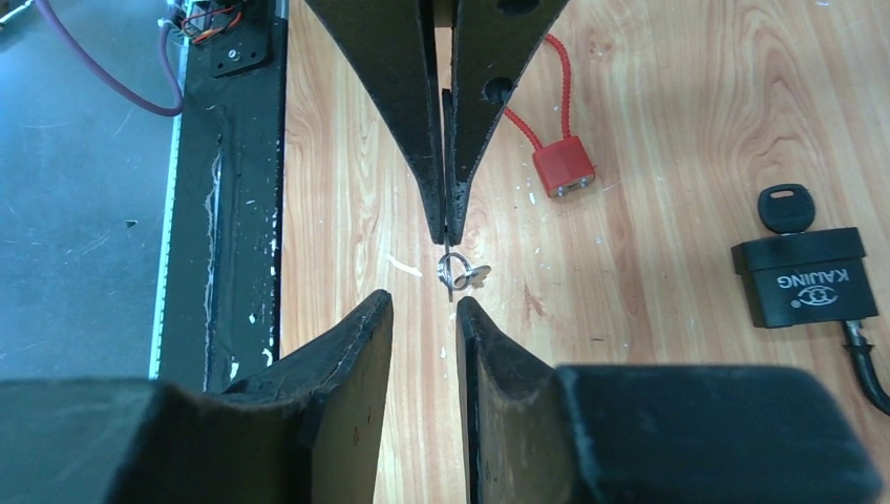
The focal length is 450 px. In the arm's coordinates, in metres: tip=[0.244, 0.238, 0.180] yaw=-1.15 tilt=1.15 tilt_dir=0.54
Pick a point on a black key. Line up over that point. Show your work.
Black key: pixel (786, 207)
Spot straight below the gripper: (501, 336)
Error right in the image ≈ 0.169 m
Error up in the image ≈ 0.065 m
Image right, in the arm's axes = (cos(yaw), sin(yaw)) = (cos(-1.15), sin(-1.15)) = (0.408, -0.913)
Image up, in the arm's axes = (-sin(yaw), cos(yaw)) = (0.913, 0.408)
Move = error right × image right + error up × image up = 0.169 × (0.408, -0.913) + 0.065 × (0.913, 0.408) = (0.128, -0.128) m
Target = tip + move = (0.244, 0.238) + (0.128, -0.128) = (0.372, 0.110) m
Distance to move = √(0.128² + (-0.128)²) = 0.181 m
Lined up already (within 0.02 m)? 0.181 ≥ 0.02, so no
